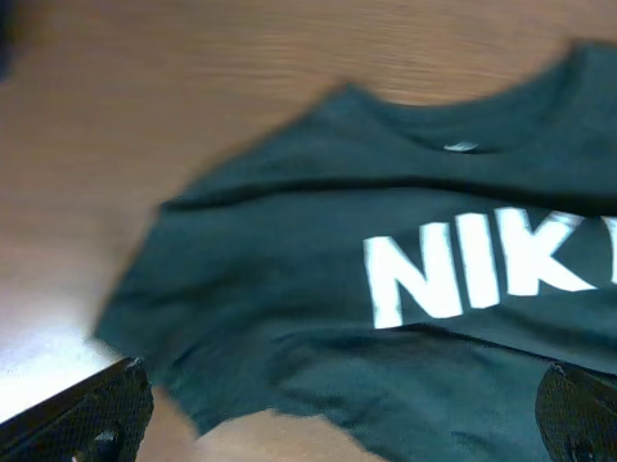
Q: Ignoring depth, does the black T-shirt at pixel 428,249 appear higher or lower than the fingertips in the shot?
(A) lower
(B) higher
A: (B) higher
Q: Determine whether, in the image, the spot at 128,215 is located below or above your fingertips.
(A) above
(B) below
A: (A) above
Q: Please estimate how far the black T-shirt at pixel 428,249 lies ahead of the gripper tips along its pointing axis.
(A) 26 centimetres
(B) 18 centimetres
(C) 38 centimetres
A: (A) 26 centimetres
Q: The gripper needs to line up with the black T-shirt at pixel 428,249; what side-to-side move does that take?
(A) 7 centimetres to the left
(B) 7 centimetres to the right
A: (B) 7 centimetres to the right
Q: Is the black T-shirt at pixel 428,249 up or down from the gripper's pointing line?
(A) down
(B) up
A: (A) down
